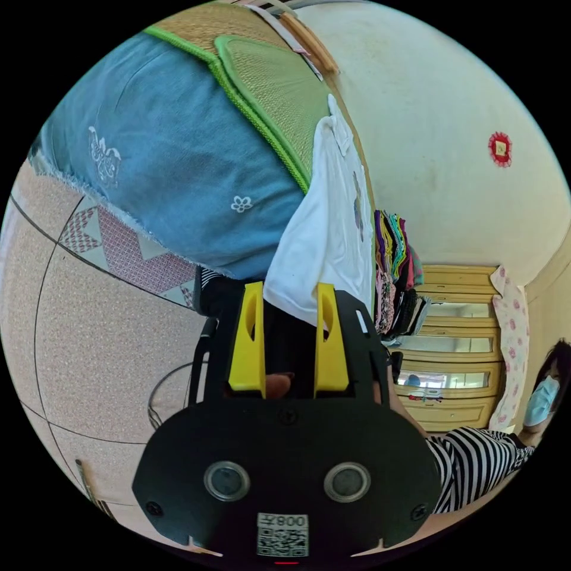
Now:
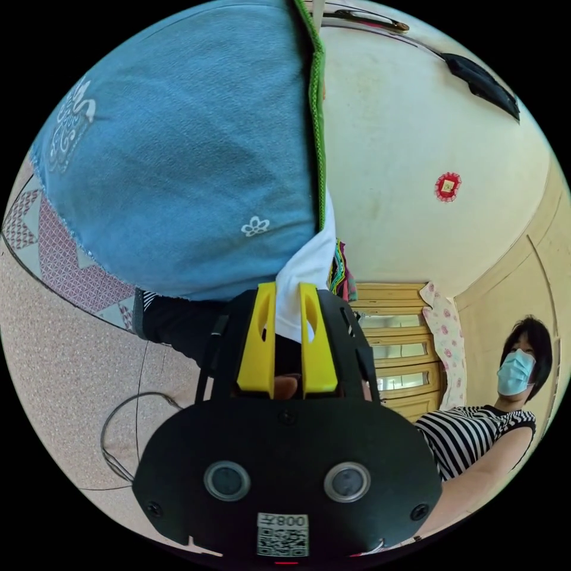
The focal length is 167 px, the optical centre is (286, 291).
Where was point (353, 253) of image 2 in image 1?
[417, 230]
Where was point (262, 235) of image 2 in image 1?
[252, 210]
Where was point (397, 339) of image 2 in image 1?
[465, 331]
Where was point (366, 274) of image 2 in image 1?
[433, 254]
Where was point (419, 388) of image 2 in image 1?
[478, 390]
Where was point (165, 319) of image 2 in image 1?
[216, 295]
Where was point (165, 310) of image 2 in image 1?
[216, 289]
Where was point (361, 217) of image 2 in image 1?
[419, 190]
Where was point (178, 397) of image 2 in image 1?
hidden
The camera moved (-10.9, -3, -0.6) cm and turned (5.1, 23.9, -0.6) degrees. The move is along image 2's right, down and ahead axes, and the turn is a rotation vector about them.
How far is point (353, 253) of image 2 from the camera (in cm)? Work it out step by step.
Match in image 1: (417, 230)
Lens distortion: too large to triangulate
Estimated depth ≈ 211.2 cm
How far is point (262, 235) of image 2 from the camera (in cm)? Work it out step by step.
Match in image 1: (252, 210)
Lens distortion: too large to triangulate
Estimated depth ≈ 21.0 cm
